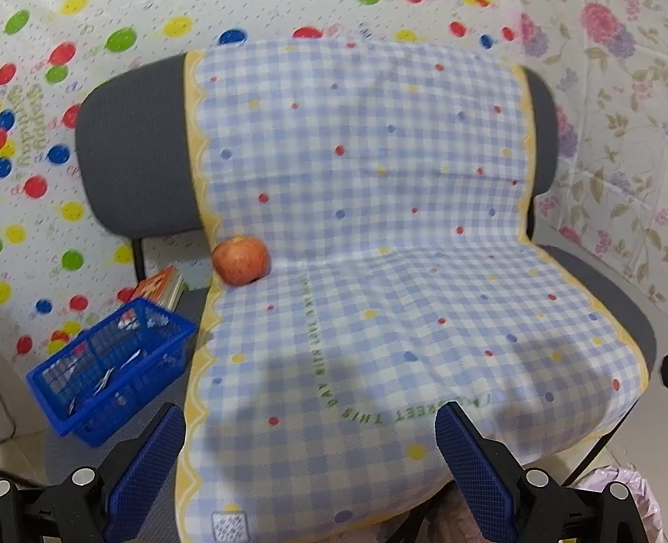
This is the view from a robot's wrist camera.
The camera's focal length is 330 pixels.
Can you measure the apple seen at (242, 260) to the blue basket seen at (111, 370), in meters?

Approximately 0.224 m.

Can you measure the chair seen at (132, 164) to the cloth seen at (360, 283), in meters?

Approximately 0.366 m.

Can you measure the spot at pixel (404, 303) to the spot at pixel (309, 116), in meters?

Approximately 0.283 m.

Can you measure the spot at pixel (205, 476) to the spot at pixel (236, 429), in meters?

Approximately 0.053 m.

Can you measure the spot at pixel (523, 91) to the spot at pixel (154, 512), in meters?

Approximately 0.793 m.

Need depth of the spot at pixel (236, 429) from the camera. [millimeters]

The camera is 261 mm from the spot at pixel (236, 429).

